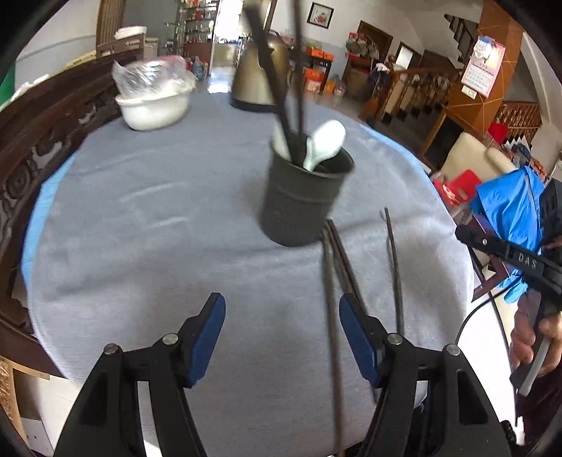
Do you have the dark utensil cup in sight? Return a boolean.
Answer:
True
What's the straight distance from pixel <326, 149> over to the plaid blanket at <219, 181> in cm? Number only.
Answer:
Not in the image
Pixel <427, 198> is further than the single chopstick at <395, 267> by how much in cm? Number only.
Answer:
13
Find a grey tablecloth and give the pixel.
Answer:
<147, 225>
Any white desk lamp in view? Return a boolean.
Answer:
False
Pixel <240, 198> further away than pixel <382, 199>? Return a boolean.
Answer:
False
